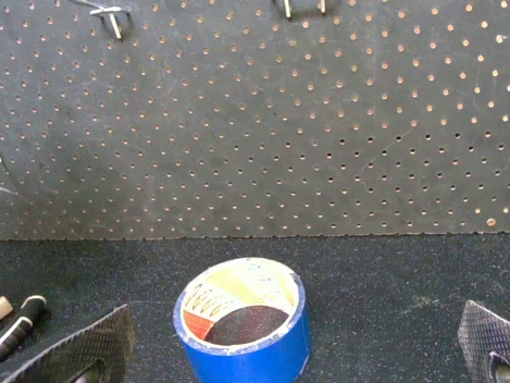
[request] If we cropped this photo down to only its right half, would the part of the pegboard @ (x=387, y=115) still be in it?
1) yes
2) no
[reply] 1)
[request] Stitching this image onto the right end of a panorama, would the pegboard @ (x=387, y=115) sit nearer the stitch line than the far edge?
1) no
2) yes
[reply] 1)
